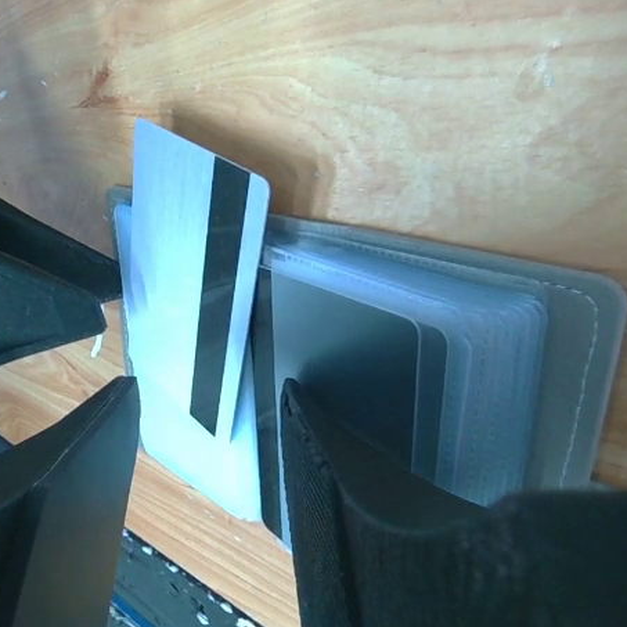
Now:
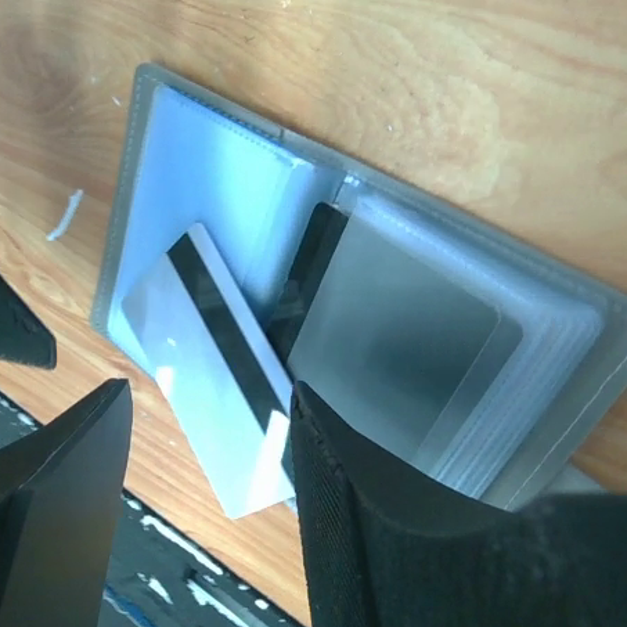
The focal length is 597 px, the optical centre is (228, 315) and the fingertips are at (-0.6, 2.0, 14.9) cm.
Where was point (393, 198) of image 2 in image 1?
[319, 241]
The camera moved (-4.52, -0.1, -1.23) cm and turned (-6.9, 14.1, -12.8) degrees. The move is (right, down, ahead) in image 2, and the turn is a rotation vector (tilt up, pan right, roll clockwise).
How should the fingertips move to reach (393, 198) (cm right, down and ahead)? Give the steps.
Match in image 1: (319, 241)
Lens distortion: small
Corrected for the turn = (319, 241) rotated by (6.9, -14.1, 12.8) degrees = (195, 174)
Parallax in x = 195 − 393 = -198 px
Pixels from centre = 195 − 228 = -33 px
Depth = (focal length × move right − pixels from centre × move ahead) ÷ parallax = (597 × (-4.52) − (-33) × (-1.23)) ÷ (-198) = (-2698.44 − 40.59) ÷ (-198) = -2739.03 ÷ (-198) = 13.8 cm
Right of the camera = (x − centre x) × depth ÷ focal length = (393 − 228) × 13.8 ÷ 597 = 3.8 cm
Down from the camera = (y − centre y) × depth ÷ focal length = (198 − 315) × 13.8 ÷ 597 = -2.7 cm
From the fingertips = (right, down, depth) − fingertips = (3.8, -2.7, 13.8) − (-0.6, 2.0, 14.9) = (4.4, -4.7, -1.1) cm
Between the fingers? no
